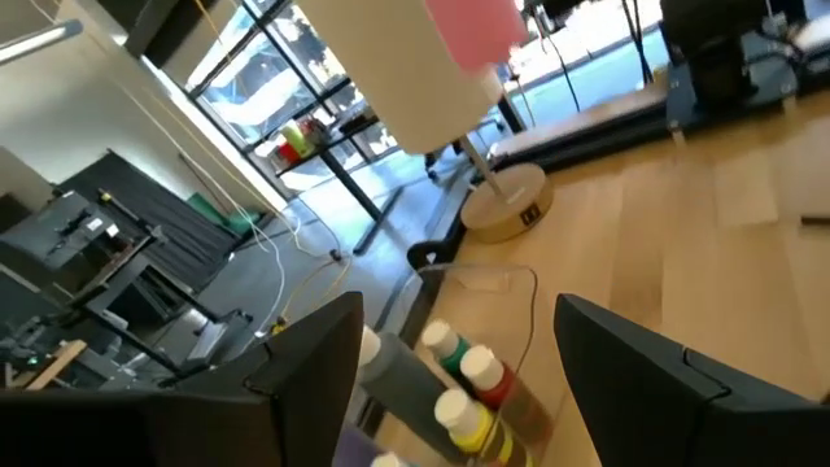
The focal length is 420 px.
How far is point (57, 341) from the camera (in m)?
2.47
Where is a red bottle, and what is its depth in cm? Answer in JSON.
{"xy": [502, 391], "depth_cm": 32.1}
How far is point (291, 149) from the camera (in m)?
2.54
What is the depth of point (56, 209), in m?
2.54
